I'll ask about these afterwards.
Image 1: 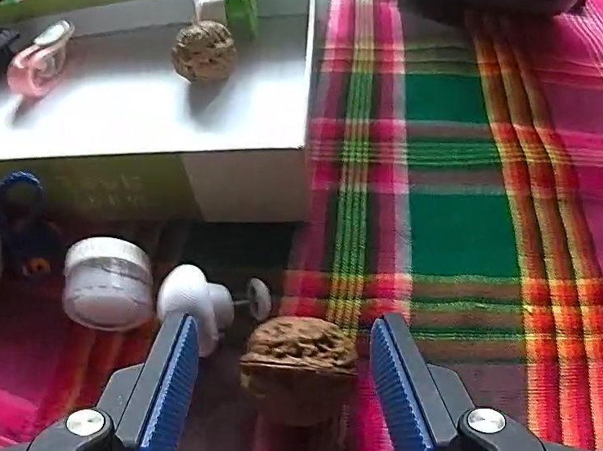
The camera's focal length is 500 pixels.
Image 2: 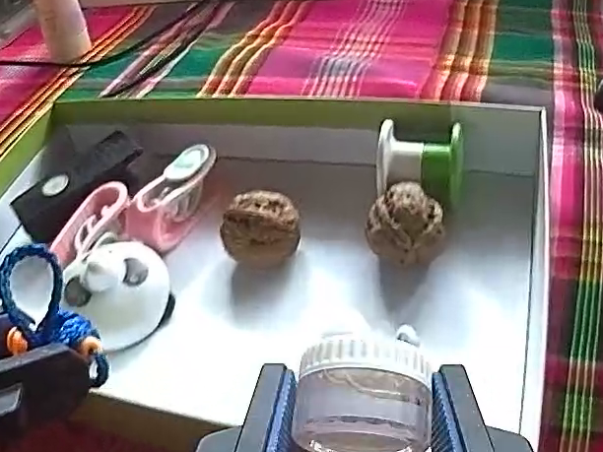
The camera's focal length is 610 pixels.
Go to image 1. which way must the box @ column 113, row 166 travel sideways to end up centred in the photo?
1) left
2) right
2)

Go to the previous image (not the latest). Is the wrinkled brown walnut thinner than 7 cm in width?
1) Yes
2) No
1)

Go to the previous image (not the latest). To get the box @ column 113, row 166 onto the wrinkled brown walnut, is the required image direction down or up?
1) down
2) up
1)

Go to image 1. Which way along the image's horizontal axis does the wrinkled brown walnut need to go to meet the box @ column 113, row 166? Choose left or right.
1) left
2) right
1)

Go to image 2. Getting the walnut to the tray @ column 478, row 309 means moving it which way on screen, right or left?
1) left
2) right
2)

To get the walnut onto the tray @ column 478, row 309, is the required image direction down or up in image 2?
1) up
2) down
2)

